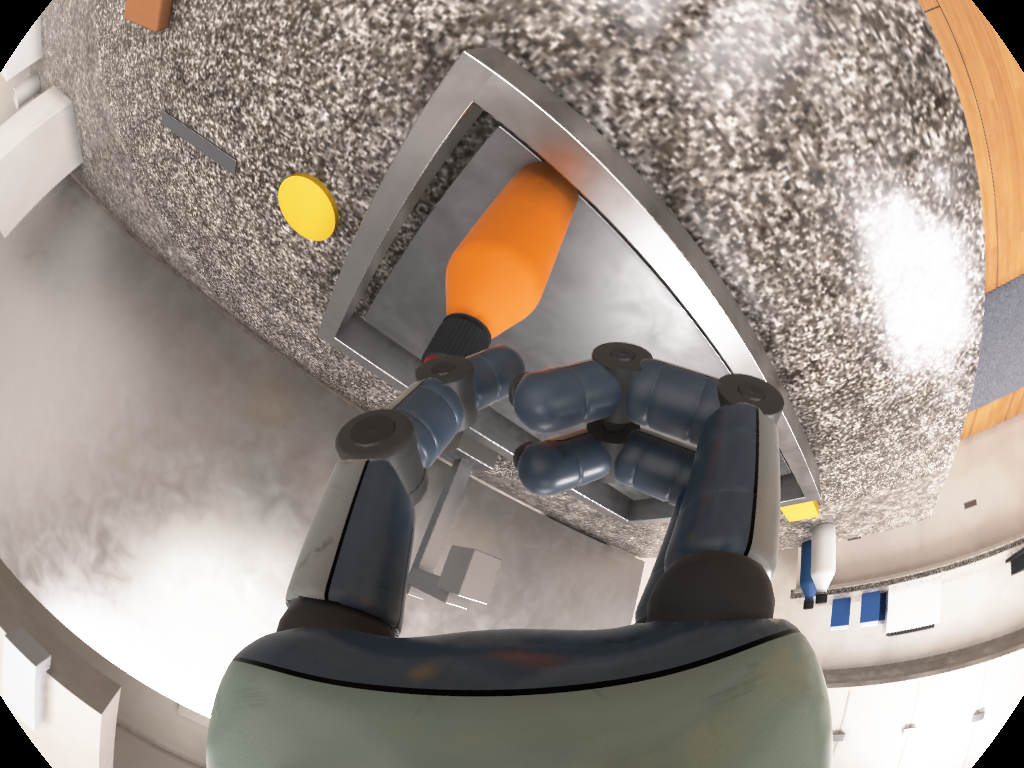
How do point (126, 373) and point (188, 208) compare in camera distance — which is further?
point (126, 373)

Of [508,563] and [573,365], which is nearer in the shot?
[573,365]

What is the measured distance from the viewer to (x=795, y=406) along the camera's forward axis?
40.5cm

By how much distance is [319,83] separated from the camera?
24.0 cm

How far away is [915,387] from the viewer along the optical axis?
0.278 meters

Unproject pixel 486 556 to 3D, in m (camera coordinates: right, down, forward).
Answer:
(-0.040, 0.271, 0.524)

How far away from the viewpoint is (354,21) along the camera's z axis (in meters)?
0.183

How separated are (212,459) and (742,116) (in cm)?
99.7

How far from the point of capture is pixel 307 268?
1.601 feet

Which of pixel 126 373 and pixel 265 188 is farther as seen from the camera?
pixel 126 373

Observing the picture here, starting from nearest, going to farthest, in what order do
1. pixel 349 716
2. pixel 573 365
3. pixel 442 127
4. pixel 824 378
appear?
pixel 349 716 < pixel 573 365 < pixel 442 127 < pixel 824 378

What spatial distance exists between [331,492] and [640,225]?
0.863ft

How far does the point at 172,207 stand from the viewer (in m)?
0.432

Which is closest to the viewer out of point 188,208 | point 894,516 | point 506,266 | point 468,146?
point 506,266

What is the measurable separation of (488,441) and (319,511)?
0.582 meters

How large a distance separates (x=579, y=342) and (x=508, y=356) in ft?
1.076

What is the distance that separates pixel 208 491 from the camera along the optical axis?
1.840 ft

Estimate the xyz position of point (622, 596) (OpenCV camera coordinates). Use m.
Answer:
(0.426, 0.819, 1.182)

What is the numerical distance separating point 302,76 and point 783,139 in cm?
45.4

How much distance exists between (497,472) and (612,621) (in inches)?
31.32

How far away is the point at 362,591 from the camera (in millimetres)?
49

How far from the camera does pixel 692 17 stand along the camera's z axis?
13.5 cm

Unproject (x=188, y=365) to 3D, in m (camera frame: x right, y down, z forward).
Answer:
(-0.746, -0.043, 0.597)
